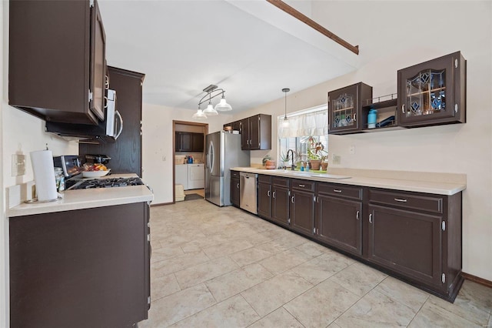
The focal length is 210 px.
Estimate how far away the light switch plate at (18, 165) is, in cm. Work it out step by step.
Edge pixels: (18, 153), (18, 176)
Physical size ≈ 12.0 cm
Apparent size = 176 - 153 = 23 px
Distance = focal length · physical size / apparent size = 210 · 12.0 / 23 = 109.6 cm
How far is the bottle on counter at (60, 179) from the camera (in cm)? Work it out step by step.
Edge pixels: (58, 167), (61, 191)
Physical size ≈ 17.5 cm
Apparent size = √((61 - 58)² + (191 - 167)²) = 24 px
Distance = focal length · physical size / apparent size = 210 · 17.5 / 24 = 153.1 cm
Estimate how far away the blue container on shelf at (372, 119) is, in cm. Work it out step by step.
Edge pixels: (372, 108), (371, 128)
Physical size ≈ 25.4 cm
Apparent size = √((372 - 371)² + (128 - 108)²) = 20 px
Distance = focal length · physical size / apparent size = 210 · 25.4 / 20 = 266.7 cm
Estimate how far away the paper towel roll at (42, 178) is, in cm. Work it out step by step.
Edge pixels: (40, 150), (47, 201)
Physical size ≈ 28.5 cm
Apparent size = √((47 - 40)² + (201 - 150)²) = 51 px
Distance = focal length · physical size / apparent size = 210 · 28.5 / 51 = 117.4 cm
